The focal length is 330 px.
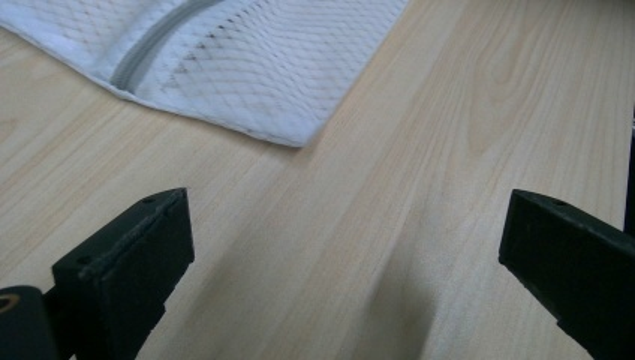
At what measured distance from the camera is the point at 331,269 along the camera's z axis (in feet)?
0.39

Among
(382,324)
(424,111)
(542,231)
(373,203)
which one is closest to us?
(542,231)

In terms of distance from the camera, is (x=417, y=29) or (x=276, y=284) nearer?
(x=276, y=284)

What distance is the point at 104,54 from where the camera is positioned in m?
0.15

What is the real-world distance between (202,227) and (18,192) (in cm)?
6.7

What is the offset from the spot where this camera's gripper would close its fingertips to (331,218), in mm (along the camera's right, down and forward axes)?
(-4, 7, 13)

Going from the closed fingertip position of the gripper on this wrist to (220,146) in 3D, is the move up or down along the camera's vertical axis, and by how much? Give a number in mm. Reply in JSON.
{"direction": "up", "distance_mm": 21}

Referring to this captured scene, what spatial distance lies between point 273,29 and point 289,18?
1.3 centimetres

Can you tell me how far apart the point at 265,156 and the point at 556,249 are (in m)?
0.10

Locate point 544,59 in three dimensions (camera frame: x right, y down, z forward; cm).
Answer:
(13.0, -6.9, 18.4)

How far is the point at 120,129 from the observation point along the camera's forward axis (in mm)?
132

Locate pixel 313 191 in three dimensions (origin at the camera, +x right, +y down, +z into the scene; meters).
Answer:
(-0.002, 0.004, 0.130)

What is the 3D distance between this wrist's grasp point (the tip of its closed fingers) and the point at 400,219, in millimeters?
29

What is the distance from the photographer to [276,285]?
0.11 metres

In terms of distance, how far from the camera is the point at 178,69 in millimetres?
149

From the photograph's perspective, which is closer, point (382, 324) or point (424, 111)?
point (382, 324)

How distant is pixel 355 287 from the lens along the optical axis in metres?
0.12

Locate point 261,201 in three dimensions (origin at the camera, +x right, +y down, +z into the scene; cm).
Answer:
(-2.2, 0.8, 12.6)

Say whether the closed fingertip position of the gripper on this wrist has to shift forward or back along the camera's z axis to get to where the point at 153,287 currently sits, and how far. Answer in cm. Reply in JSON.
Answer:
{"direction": "back", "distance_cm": 4.4}

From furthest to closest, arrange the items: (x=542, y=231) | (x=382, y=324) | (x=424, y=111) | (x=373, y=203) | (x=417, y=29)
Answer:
(x=417, y=29), (x=424, y=111), (x=373, y=203), (x=382, y=324), (x=542, y=231)

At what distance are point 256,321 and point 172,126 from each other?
0.09 m

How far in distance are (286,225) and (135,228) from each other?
0.208 ft

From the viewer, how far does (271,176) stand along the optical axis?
13.1 centimetres

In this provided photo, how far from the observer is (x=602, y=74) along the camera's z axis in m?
0.18

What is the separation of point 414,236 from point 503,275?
37 millimetres

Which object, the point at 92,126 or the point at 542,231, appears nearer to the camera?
the point at 542,231

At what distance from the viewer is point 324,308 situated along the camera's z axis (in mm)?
111
